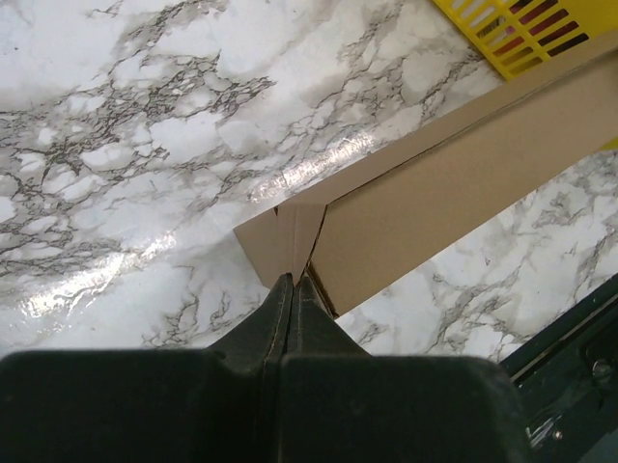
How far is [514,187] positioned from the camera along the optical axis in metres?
0.222

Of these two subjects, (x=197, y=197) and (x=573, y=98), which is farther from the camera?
(x=197, y=197)

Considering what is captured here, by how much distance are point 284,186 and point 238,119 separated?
7.6 cm

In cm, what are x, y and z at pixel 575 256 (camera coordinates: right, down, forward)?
(33.0, 2.5, 46.7)

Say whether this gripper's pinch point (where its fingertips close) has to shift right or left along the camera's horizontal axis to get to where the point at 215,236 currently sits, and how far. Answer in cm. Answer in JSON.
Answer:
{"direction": "left", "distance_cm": 8.0}

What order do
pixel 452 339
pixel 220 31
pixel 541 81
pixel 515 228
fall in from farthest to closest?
pixel 515 228, pixel 452 339, pixel 220 31, pixel 541 81

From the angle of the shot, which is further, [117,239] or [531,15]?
[531,15]

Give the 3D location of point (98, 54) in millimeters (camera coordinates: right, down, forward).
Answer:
(-182, -156, 321)

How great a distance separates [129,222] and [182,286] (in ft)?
0.233

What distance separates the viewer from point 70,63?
0.314 meters

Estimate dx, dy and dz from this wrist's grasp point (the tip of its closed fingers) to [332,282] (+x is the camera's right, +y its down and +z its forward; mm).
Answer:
(16, 3, 31)

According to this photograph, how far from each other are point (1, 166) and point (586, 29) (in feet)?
1.673

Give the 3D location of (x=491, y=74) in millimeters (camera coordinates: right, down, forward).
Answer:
(212, -191, 443)

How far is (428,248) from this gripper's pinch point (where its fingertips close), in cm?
8.5

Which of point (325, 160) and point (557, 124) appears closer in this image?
point (557, 124)

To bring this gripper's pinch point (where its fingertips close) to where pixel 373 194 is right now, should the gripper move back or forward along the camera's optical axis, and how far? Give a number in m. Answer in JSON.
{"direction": "forward", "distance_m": 0.042}

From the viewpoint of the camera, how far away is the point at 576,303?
0.464 m

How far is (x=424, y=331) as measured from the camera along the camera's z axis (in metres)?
0.399

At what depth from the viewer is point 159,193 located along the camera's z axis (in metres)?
0.329

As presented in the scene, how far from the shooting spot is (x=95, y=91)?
1.044 ft

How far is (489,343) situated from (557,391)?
117 mm

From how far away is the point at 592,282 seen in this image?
473 mm

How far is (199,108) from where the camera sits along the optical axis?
1.125ft

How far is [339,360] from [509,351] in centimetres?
47.2

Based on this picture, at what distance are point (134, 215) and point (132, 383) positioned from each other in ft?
1.058

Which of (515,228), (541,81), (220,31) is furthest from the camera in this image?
(515,228)

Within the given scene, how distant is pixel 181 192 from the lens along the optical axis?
1.097 ft
